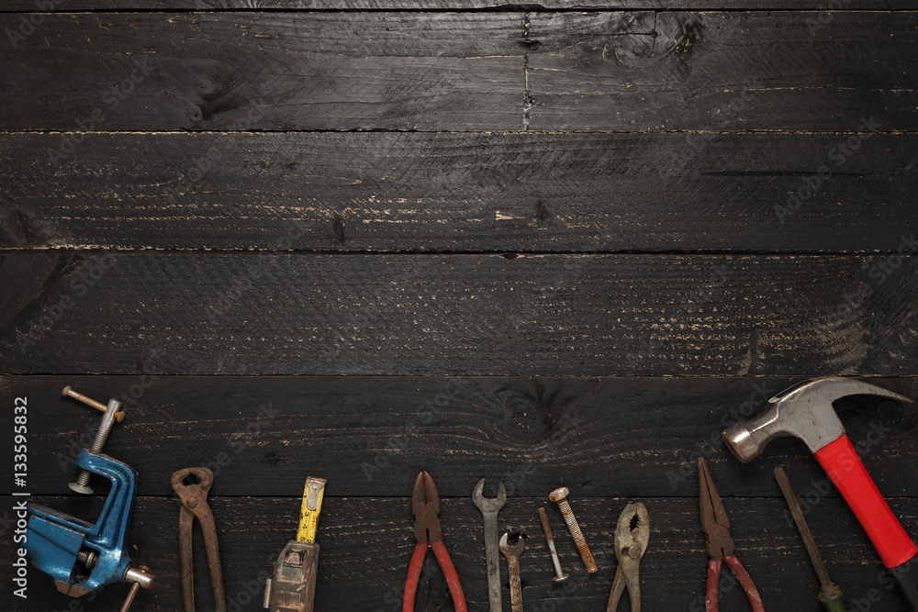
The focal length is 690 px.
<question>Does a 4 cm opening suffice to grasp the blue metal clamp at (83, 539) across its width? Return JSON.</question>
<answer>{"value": false}</answer>
